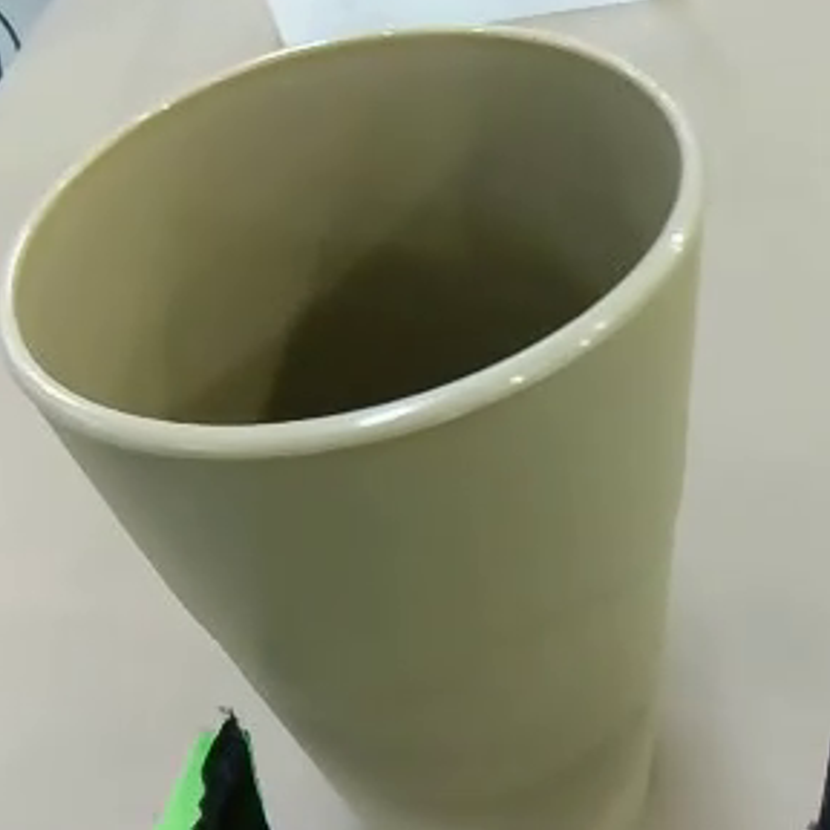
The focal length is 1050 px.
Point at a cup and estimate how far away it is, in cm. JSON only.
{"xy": [384, 453], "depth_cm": 9.2}
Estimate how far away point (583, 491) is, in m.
0.112
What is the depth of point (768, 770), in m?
0.227
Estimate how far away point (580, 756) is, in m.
0.159
